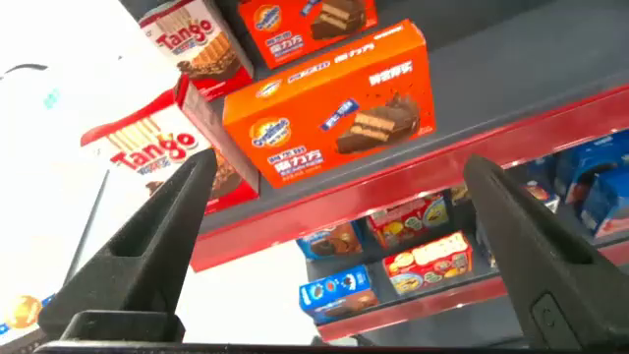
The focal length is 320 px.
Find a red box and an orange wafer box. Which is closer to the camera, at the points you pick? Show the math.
Red box: pixel (437, 261), depth ≈ 58.8 cm
Orange wafer box: pixel (341, 107), depth ≈ 29.3 cm
Comparison: 29.3 < 58.8
Answer: orange wafer box
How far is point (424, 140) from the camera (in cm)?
33.5
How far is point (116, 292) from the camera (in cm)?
6.9
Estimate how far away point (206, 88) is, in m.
0.528
